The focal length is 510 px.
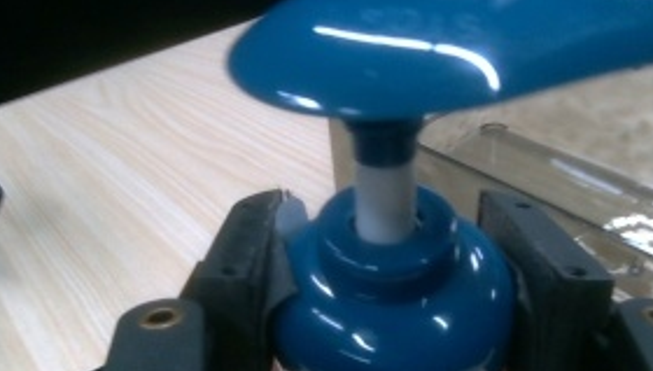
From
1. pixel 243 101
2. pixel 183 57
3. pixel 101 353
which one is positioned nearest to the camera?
pixel 101 353

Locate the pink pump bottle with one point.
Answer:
[388,302]

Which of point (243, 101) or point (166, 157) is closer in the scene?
point (166, 157)

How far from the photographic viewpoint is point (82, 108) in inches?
16.91

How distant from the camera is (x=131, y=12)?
1051 mm

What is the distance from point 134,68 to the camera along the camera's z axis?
0.490 m

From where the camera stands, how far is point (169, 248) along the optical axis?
11.02 inches

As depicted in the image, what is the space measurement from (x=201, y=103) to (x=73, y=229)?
15.9cm

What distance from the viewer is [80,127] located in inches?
15.82

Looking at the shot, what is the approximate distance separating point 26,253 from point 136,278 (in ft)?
0.247

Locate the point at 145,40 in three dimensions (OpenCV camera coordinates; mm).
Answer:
(-389, -312, 1101)

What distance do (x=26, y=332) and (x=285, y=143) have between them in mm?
193

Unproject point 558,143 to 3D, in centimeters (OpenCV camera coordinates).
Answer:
(14.9, -2.7, 32.3)

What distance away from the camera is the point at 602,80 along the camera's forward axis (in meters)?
0.287

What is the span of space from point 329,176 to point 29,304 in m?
0.179

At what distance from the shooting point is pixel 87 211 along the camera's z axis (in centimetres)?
31.3

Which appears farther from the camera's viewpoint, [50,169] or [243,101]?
[243,101]

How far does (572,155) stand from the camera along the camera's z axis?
12.49 inches
